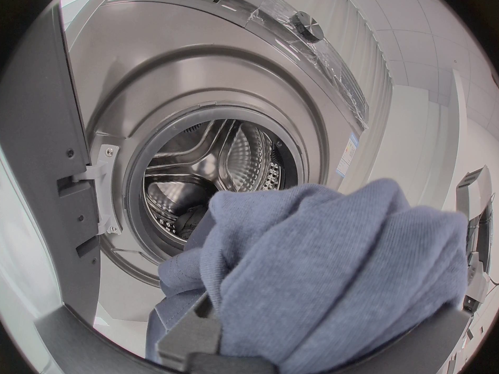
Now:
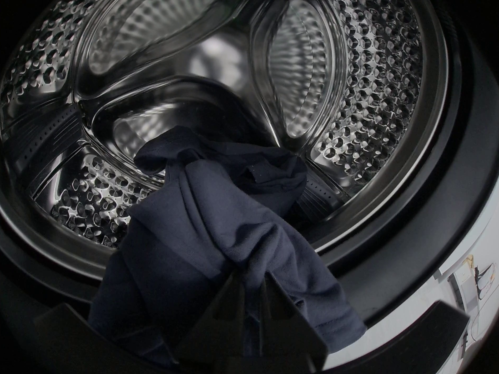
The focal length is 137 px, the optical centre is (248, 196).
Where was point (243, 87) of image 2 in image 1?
[213, 177]
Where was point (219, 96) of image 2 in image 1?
[202, 181]
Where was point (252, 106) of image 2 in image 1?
[217, 184]
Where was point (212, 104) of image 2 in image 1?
[198, 184]
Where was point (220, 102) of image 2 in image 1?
[202, 183]
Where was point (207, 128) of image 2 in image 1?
[196, 194]
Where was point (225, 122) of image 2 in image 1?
[204, 191]
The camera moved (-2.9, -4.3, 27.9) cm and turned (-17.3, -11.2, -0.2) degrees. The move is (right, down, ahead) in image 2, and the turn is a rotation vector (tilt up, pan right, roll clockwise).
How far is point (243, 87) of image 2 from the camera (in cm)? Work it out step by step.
In image 1: (213, 177)
Lens distortion: too large to triangulate
Depth ≈ 17.9 cm
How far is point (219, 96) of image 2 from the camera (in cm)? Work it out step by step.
In image 1: (202, 181)
Lens distortion: too large to triangulate
Depth ≈ 18.2 cm
